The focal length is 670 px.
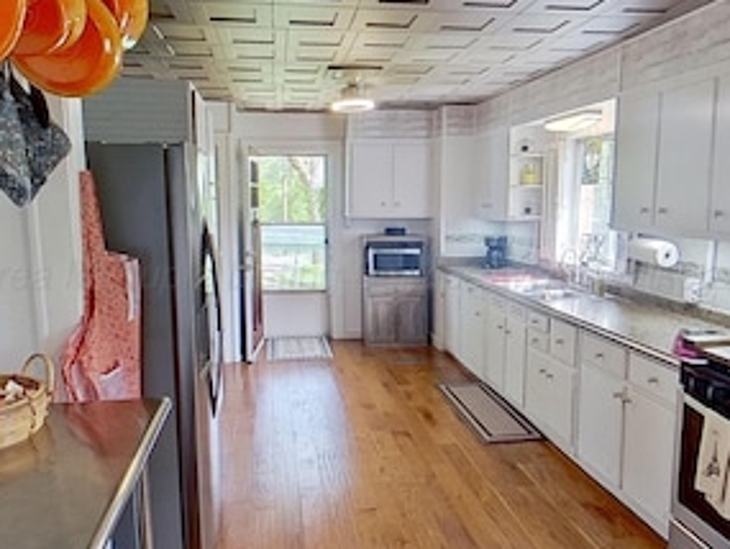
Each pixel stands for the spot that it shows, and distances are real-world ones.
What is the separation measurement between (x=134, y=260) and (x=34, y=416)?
0.82m

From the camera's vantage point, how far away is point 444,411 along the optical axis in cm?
464

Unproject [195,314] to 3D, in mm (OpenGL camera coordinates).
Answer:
(-632, -150, -2491)

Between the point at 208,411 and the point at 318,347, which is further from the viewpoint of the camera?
the point at 318,347

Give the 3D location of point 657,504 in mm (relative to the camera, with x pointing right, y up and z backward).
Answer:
(1258, -992, -2910)

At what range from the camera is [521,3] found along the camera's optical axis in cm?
295

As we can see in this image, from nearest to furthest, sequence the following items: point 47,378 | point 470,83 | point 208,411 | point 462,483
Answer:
point 47,378 → point 208,411 → point 462,483 → point 470,83

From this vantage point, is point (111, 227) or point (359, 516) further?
point (359, 516)

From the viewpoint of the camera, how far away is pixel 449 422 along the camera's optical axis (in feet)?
14.6

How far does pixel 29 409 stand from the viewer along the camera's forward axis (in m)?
1.53

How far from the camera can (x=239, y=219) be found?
5975 millimetres

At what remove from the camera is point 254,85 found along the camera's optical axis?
5.05 m

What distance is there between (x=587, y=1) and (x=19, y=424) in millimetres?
2711

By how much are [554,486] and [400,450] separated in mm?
903

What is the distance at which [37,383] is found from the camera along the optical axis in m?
1.65

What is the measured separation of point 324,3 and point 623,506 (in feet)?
8.87

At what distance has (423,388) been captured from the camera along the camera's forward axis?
5.18 meters

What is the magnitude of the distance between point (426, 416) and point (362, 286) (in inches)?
92.4

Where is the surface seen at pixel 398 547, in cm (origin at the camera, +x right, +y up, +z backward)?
(14, -118, -288)

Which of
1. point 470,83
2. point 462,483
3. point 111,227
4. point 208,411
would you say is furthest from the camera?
point 470,83

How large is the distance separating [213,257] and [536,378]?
7.05 feet

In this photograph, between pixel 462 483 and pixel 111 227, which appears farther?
pixel 462 483

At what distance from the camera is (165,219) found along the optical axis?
7.69 feet
